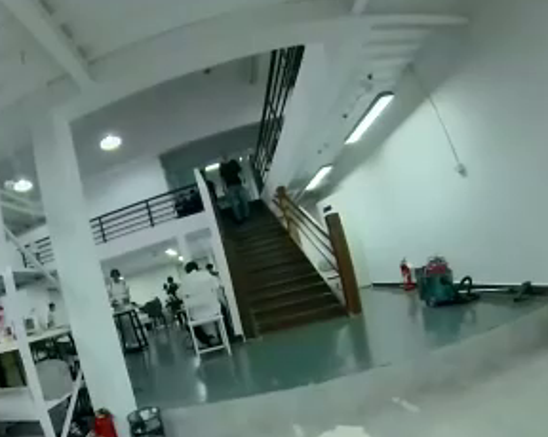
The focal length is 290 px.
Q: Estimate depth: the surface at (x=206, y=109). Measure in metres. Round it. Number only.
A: 7.6
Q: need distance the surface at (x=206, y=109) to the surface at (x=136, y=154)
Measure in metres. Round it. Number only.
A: 2.3
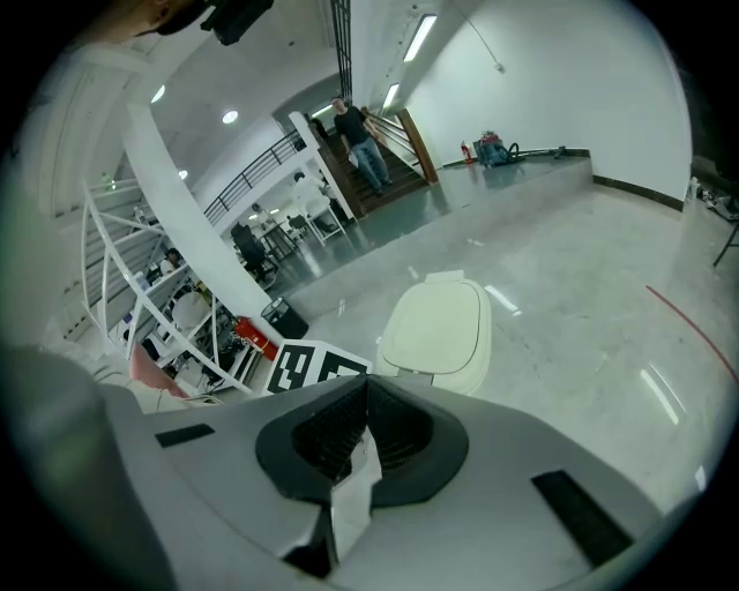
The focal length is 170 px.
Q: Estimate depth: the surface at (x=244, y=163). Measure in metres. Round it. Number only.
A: 4.8
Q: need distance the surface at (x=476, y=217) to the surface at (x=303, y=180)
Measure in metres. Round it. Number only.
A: 2.2
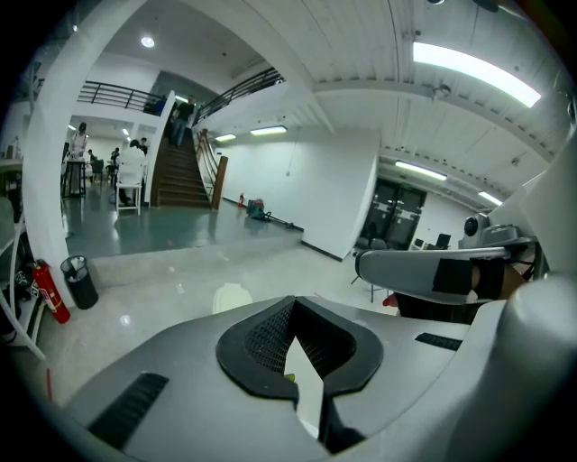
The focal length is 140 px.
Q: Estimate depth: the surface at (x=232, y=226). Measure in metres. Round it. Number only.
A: 2.2
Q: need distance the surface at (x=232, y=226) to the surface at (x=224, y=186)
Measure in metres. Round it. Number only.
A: 3.4
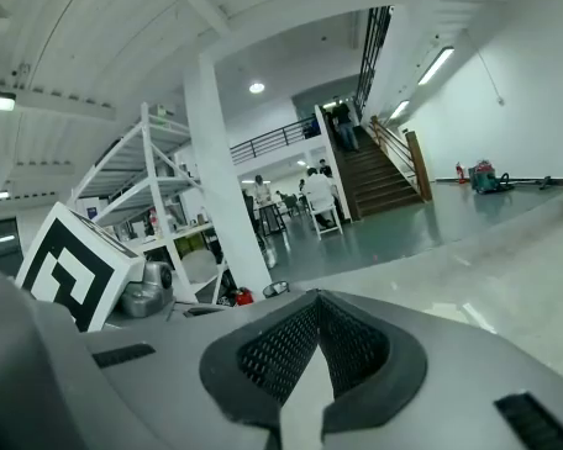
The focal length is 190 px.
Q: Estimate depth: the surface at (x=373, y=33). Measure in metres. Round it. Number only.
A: 2.3
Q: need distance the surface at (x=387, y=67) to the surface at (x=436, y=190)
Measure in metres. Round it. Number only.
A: 2.7
